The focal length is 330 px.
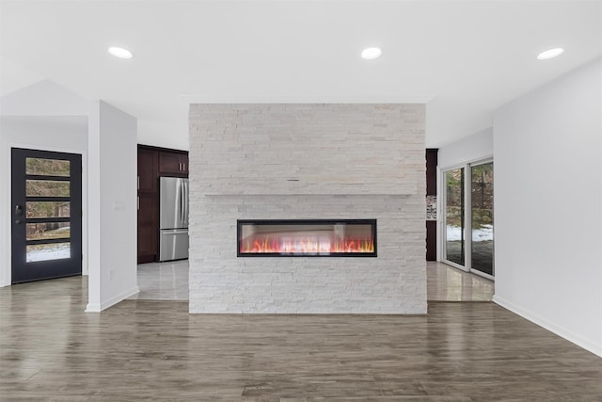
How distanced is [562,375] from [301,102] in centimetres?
319

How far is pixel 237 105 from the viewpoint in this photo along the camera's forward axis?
11.8 feet

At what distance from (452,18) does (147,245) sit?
20.7 feet

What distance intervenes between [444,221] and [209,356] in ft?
18.3

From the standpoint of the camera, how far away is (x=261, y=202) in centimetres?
363

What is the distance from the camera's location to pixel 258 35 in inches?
91.0

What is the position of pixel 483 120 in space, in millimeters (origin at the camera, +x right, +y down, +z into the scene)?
(2547, -1126, 4547)

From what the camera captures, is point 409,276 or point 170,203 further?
point 170,203

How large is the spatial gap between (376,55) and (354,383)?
7.93 ft

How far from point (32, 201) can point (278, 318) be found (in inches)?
173

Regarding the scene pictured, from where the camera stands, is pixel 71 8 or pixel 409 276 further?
pixel 409 276

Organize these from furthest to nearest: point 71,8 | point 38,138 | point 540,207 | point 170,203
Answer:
point 170,203
point 38,138
point 540,207
point 71,8

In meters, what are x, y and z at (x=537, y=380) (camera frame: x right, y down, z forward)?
(1.61, 1.22, 2.22)

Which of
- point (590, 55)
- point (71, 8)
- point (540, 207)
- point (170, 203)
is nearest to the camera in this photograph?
point (71, 8)

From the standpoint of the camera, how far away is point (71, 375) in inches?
90.4

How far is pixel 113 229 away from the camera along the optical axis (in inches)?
155

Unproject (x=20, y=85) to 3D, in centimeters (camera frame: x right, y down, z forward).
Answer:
(-363, -150, 423)

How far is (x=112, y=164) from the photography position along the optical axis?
3945mm

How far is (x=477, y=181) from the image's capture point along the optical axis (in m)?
5.59

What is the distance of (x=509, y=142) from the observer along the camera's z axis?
12.5 feet

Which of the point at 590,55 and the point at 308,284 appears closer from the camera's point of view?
the point at 590,55

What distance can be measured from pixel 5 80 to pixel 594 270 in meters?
6.56

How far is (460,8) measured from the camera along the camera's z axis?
201 centimetres
